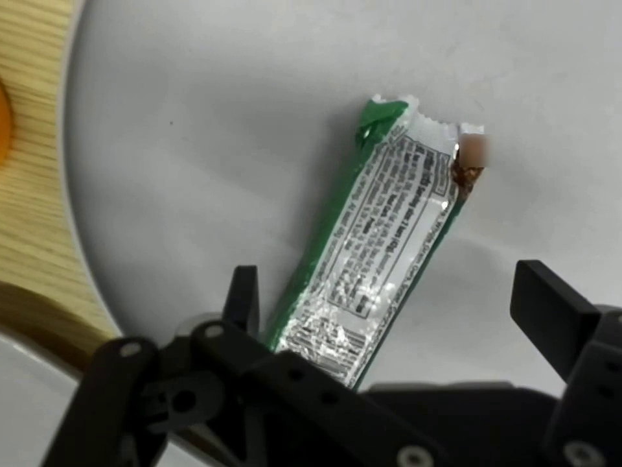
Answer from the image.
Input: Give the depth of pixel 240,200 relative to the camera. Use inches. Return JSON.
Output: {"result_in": 7.3}
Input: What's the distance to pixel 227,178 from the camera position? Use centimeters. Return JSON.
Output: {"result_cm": 18.2}
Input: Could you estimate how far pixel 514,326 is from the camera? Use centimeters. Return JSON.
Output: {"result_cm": 19.7}
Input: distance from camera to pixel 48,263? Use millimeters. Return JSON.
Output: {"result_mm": 196}
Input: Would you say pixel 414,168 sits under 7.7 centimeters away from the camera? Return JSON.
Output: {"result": false}
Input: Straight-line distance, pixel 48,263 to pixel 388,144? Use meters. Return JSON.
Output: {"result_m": 0.148}
